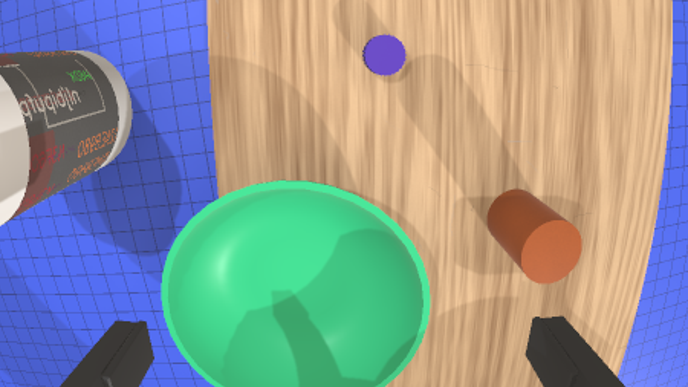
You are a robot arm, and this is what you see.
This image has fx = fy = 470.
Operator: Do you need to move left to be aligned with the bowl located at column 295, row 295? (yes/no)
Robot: Yes.
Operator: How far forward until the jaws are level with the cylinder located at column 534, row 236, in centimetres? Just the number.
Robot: 6.1
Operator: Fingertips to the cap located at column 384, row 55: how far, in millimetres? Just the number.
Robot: 116
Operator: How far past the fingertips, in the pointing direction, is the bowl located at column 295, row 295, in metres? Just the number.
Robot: 0.099
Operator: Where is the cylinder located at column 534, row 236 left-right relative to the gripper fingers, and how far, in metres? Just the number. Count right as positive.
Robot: 0.075
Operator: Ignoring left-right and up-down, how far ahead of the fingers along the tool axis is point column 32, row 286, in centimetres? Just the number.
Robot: 10.2
